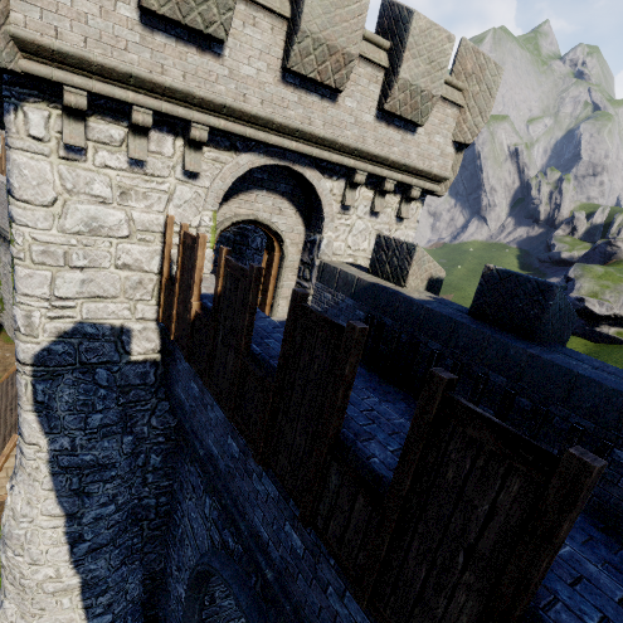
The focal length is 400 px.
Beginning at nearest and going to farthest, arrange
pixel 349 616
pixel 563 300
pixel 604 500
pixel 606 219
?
pixel 349 616 < pixel 604 500 < pixel 563 300 < pixel 606 219

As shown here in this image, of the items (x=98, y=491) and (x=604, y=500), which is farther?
(x=98, y=491)

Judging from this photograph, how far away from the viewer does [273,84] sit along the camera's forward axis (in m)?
8.13

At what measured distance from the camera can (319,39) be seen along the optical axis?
25.7 ft

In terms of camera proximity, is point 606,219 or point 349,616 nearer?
point 349,616

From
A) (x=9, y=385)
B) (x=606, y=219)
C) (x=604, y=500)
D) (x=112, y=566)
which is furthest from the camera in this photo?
(x=606, y=219)

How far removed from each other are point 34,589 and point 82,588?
3.30 feet

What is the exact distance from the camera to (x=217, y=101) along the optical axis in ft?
25.0

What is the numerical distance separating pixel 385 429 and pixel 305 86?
7.21 meters

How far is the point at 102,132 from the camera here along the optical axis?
7.28 m

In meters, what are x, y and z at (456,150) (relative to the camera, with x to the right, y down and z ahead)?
(3.91, -4.29, 11.32)

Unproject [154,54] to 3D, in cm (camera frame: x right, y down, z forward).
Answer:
(-257, -414, 693)

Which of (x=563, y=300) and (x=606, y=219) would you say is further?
(x=606, y=219)

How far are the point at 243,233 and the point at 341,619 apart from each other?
51.2ft

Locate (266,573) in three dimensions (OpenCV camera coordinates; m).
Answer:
(-0.60, 3.47, 5.04)

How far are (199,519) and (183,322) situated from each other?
4.69 metres

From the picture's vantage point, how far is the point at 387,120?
9.79 metres

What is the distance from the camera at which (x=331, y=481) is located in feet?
12.1

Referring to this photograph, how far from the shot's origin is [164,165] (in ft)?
26.2

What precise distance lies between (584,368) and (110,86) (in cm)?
851

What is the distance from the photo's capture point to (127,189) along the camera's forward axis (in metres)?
7.76

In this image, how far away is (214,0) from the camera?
678 cm

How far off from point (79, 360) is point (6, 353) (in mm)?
21125
